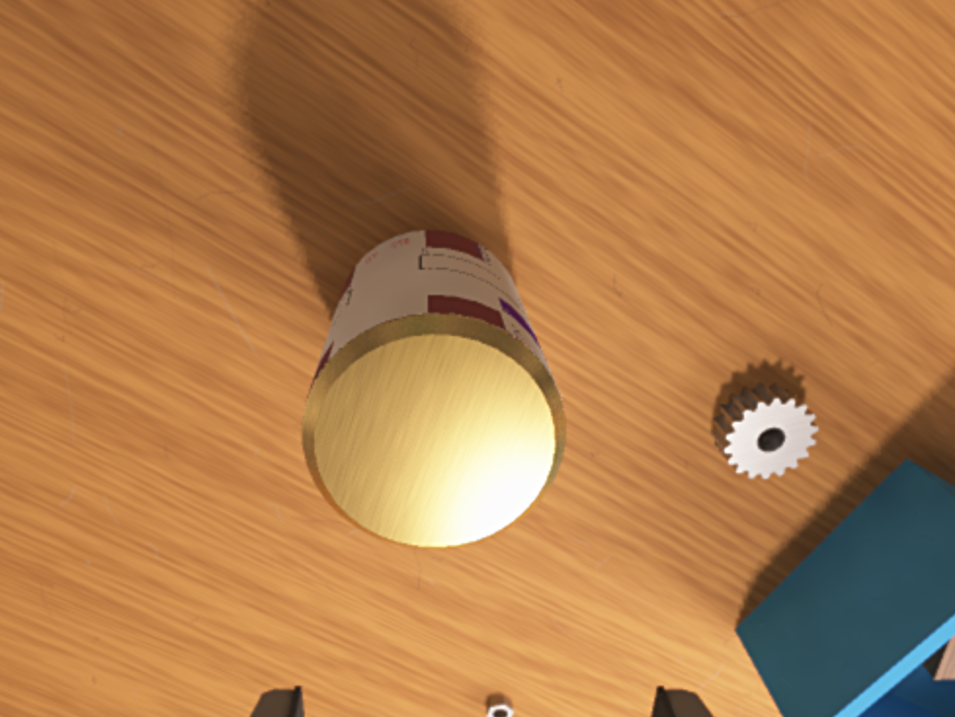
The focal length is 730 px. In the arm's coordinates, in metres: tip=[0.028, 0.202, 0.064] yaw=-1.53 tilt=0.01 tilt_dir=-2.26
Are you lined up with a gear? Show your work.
Gear: at (756, 417)
Going straight down, the gripper lands at: (457, 476)
Error right in the image ≈ 0.128 m
Error up in the image ≈ -0.027 m, ignoring height (the point only appears above the landing spot because of the viewpoint)
Image right, in the arm's axes = (cos(yaw), sin(yaw)) = (cos(-1.53), sin(-1.53)) = (0.041, -0.999)
Image up, in the arm's axes = (-sin(yaw), cos(yaw)) = (0.999, 0.041)
Move = error right × image right + error up × image up = 0.128 × (0.041, -0.999) + (-0.027) × (0.999, 0.041) = (-0.022, -0.129) m
Target = tip + move = (0.028, 0.202) + (-0.022, -0.129) = (0.006, 0.073) m
Distance to move = √((-0.022)² + (-0.129)²) = 0.131 m
Lined up (within 0.02 m)? 0.131 ≥ 0.02, so no
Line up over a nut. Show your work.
Nut: at (498, 710)
Going straight down, the gripper lands at: (457, 476)
Error right in the image ≈ 0.032 m
Error up in the image ≈ -0.215 m
Image right, in the arm's axes = (cos(yaw), sin(yaw)) = (cos(-1.53), sin(-1.53)) = (0.041, -0.999)
Image up, in the arm's axes = (-sin(yaw), cos(yaw)) = (0.999, 0.041)
Move = error right × image right + error up × image up = 0.032 × (0.041, -0.999) + (-0.215) × (0.999, 0.041) = (-0.213, -0.041) m
Target = tip + move = (0.028, 0.202) + (-0.213, -0.041) = (-0.185, 0.161) m
Distance to move = √((-0.213)² + (-0.041)²) = 0.217 m
Lined up to begin with (within 0.02 m)? 0.217 ≥ 0.02, so no
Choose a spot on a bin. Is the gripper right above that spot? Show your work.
Bin: at (887, 626)
Going straight down, the gripper lands at: (457, 476)
Error right in the image ≈ 0.182 m
Error up in the image ≈ -0.104 m
Image right, in the arm's axes = (cos(yaw), sin(yaw)) = (cos(-1.53), sin(-1.53)) = (0.041, -0.999)
Image up, in the arm's axes = (-sin(yaw), cos(yaw)) = (0.999, 0.041)
Move = error right × image right + error up × image up = 0.182 × (0.041, -0.999) + (-0.104) × (0.999, 0.041) = (-0.096, -0.186) m
Target = tip + move = (0.028, 0.202) + (-0.096, -0.186) = (-0.068, 0.016) m
Distance to move = √((-0.096)² + (-0.186)²) = 0.209 m
Lined up (within 0.02 m)? 0.209 ≥ 0.02, so no
